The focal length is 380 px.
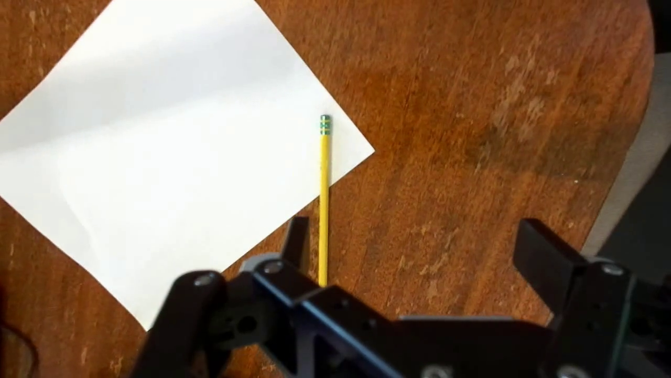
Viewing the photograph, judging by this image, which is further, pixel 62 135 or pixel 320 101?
pixel 62 135

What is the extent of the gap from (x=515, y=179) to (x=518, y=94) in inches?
2.61

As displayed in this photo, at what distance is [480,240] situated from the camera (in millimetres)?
323

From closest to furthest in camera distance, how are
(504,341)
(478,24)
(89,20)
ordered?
(504,341)
(478,24)
(89,20)

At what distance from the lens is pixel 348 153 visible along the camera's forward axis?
314 mm

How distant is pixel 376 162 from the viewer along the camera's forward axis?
314 mm

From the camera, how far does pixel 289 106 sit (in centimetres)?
30.8

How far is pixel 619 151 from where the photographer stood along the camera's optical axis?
29.7cm

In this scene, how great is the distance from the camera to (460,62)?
290 millimetres

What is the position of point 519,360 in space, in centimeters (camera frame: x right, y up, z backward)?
(3.9, -3.7, -8.3)

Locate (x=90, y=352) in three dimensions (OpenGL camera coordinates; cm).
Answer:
(-24.8, -16.1, -38.4)

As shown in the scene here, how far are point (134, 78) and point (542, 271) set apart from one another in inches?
12.55

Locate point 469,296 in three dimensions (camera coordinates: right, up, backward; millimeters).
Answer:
(115, -93, -337)

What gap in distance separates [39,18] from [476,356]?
1.275 ft

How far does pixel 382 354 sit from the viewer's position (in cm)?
7.4

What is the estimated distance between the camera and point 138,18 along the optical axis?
0.985 ft

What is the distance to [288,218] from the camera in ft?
1.088

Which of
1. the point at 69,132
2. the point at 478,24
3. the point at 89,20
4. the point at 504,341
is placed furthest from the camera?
the point at 69,132

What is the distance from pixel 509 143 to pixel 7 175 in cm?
43.1

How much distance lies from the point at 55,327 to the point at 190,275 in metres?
0.377

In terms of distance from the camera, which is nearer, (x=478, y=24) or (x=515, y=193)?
(x=478, y=24)

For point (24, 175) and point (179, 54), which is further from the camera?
point (24, 175)

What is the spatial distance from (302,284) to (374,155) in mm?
217
